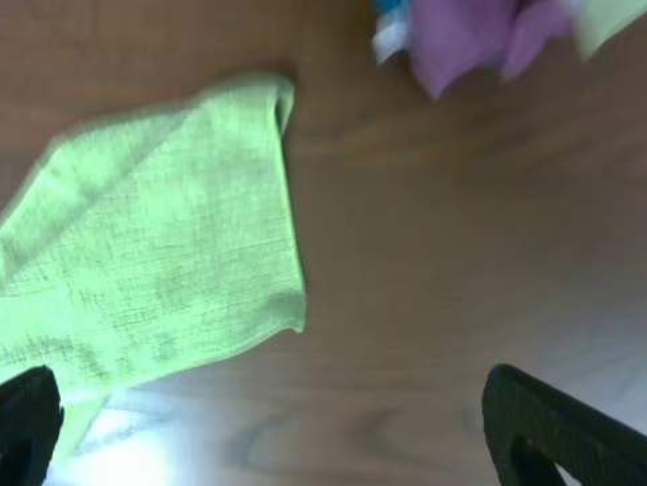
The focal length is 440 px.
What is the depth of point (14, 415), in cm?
8.1
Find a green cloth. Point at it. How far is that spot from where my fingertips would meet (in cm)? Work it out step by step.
Where the fingertips would meet: at (263, 401), depth ≈ 9.5 cm
Green cloth: at (128, 281), depth ≈ 30.2 cm
Ahead = object depth - fingertip depth = 30.2 - 9.5 = 20.7 cm
Right of the fingertips ≈ -9.3 cm
Down from the fingertips ≈ -0.7 cm
Straight-line distance = √(ahead² + right² + down²) = √(20.7² + (-9.3)² + (-0.7)²) = 22.7 cm
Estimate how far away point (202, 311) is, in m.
0.31
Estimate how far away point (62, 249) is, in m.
0.30
